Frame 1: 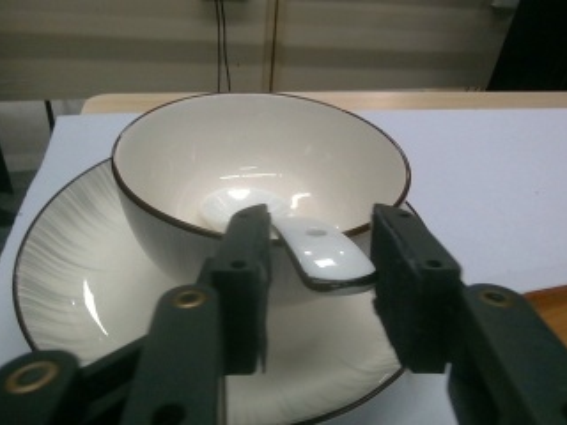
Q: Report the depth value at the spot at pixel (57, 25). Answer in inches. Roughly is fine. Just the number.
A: 44
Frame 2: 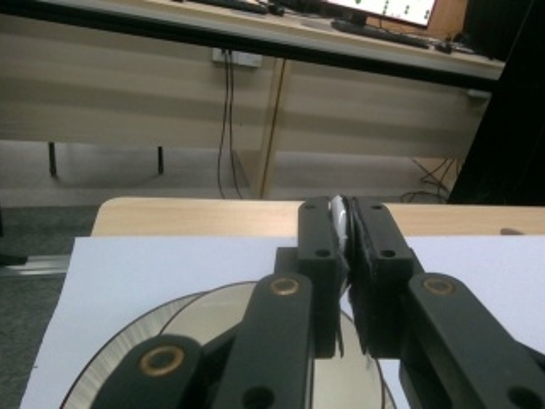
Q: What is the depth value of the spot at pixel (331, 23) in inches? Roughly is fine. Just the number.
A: 57
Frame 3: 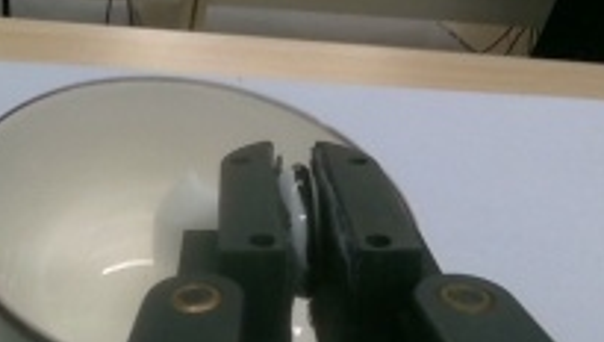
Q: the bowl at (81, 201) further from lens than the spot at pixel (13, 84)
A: No.
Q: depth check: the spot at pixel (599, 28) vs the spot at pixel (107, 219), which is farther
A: spot at pixel (599, 28)
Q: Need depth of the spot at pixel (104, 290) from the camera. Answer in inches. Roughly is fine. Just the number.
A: 8
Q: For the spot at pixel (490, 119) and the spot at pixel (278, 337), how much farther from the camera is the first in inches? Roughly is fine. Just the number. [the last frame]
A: 13
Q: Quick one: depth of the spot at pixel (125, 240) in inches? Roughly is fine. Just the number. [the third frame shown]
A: 8
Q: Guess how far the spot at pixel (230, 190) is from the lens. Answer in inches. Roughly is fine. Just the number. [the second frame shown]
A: 63
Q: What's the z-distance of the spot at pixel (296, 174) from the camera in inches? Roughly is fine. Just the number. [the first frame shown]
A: 8
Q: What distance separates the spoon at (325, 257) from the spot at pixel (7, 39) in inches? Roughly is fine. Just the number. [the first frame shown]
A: 55
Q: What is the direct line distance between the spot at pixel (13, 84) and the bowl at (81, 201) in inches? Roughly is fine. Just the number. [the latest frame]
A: 6
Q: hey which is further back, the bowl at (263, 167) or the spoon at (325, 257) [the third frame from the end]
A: bowl
